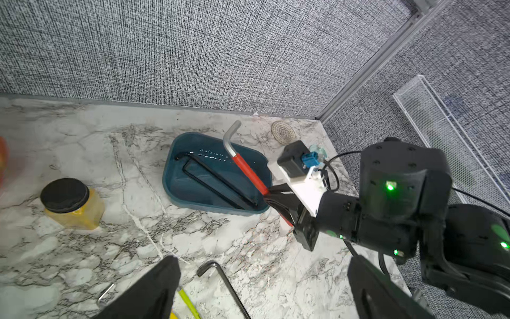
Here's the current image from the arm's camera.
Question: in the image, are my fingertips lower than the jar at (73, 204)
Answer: Yes.

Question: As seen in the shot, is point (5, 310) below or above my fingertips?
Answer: In the shot, point (5, 310) is below the fingertips.

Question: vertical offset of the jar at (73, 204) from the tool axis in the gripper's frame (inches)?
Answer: It's 2.5 inches down in the gripper's frame.

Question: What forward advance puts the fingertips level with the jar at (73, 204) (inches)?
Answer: Roughly 4.8 inches ahead of the tips.

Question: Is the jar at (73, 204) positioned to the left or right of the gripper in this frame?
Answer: It's left for the jar at (73, 204).

